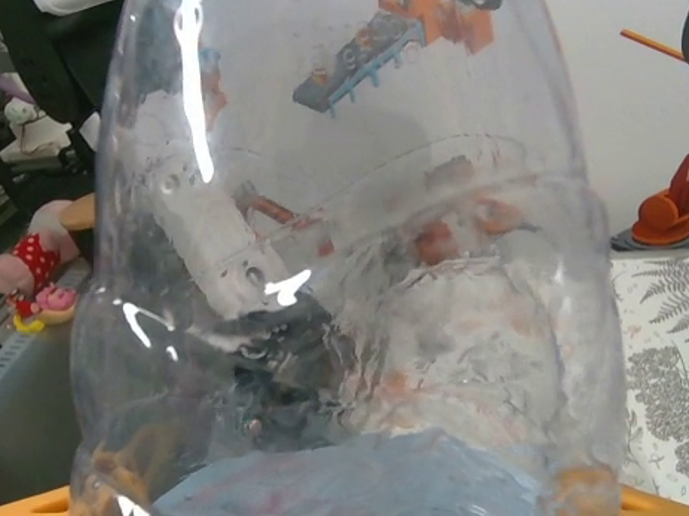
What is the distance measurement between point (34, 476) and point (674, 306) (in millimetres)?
676

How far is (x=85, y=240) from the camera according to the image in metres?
0.798

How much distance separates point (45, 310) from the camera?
794 mm

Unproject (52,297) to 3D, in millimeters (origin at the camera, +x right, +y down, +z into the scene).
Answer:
(-405, 55, 802)

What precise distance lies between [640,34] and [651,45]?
1.6 cm

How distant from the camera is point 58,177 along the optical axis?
1212mm

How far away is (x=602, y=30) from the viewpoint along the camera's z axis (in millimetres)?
596

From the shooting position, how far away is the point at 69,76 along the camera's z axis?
38.2cm

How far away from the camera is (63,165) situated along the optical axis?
3.889 feet

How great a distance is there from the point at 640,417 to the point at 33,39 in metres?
0.540

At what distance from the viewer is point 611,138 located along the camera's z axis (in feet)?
2.162

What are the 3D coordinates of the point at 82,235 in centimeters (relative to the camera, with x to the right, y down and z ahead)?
(-35.6, -3.1, 79.0)

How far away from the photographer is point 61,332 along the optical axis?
778 millimetres

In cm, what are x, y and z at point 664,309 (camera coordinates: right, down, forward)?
(32.3, 5.2, 58.9)

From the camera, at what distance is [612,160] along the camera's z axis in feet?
2.215
